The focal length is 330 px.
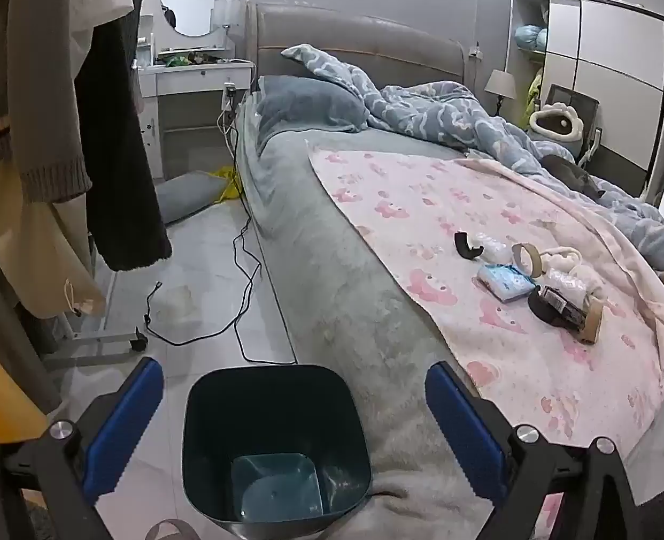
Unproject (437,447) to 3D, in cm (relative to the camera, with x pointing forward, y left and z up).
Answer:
(26.3, -10.2, -16.3)

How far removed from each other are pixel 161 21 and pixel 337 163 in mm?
1535

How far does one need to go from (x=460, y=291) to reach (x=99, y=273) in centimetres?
109.6

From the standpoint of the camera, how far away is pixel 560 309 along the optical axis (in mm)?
315

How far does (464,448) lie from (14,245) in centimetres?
58.9

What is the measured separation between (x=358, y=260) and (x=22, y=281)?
1.832 ft

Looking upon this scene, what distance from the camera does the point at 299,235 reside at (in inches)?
25.69

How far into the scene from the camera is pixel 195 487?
31.8 centimetres

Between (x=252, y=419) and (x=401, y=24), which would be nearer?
(x=252, y=419)

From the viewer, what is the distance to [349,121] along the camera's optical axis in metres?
1.118

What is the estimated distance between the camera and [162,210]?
1.234 metres

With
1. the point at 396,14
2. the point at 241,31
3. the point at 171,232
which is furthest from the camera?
the point at 396,14

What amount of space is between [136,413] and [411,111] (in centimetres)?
133.9

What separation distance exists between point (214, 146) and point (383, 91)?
104.7 cm

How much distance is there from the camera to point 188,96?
1.468 metres

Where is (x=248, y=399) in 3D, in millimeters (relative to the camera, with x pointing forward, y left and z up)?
(465, 124, -199)

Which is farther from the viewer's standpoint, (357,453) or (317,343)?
(317,343)

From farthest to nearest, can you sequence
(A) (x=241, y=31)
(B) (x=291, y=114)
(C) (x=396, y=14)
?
(C) (x=396, y=14) → (A) (x=241, y=31) → (B) (x=291, y=114)

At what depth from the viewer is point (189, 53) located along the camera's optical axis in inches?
53.08

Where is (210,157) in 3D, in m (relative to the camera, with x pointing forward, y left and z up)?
(1.765, 0.700, 0.667)

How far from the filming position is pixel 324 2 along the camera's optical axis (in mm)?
1511

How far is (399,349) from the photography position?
347 mm

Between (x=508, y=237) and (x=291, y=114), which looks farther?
(x=291, y=114)
